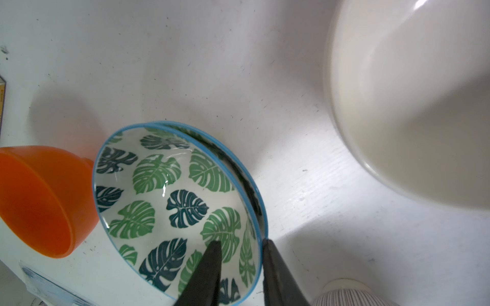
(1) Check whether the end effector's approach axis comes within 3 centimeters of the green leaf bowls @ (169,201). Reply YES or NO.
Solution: NO
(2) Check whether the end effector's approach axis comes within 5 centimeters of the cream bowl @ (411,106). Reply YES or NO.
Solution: NO
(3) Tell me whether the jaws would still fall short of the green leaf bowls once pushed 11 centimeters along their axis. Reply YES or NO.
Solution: NO
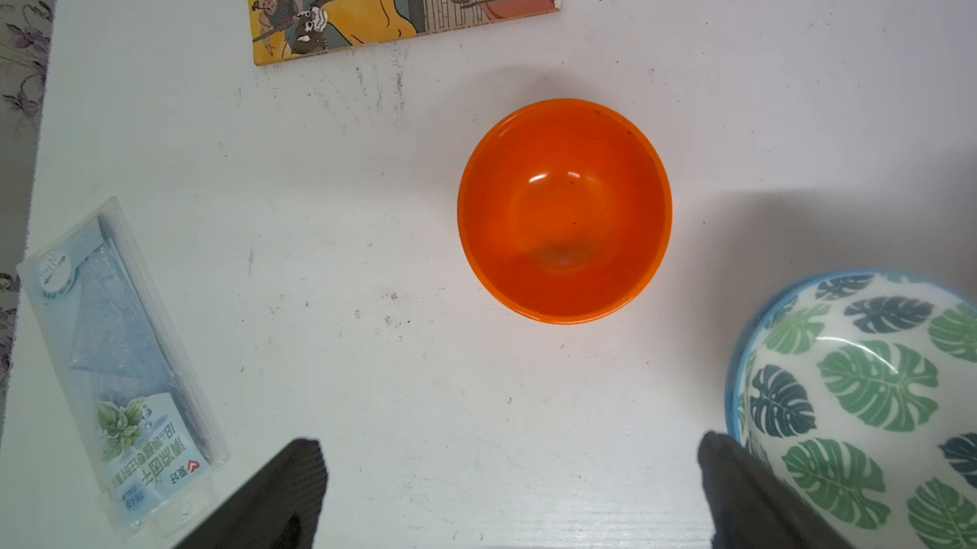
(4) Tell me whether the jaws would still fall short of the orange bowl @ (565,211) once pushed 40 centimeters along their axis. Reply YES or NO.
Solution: NO
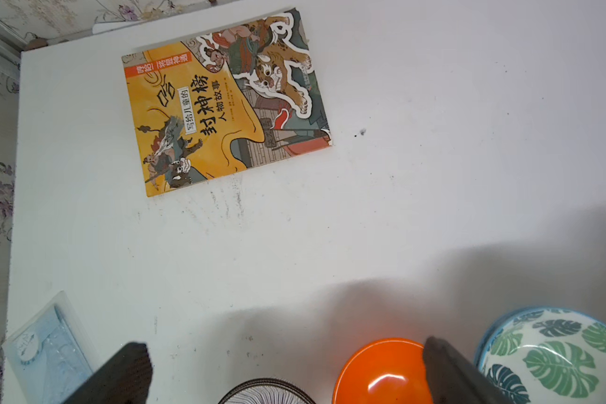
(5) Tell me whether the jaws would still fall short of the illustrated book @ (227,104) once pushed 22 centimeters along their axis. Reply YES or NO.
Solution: YES
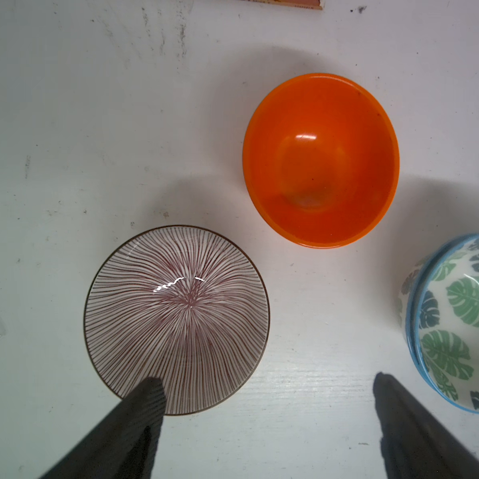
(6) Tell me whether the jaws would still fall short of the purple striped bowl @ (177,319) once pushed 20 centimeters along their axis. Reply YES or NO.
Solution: NO
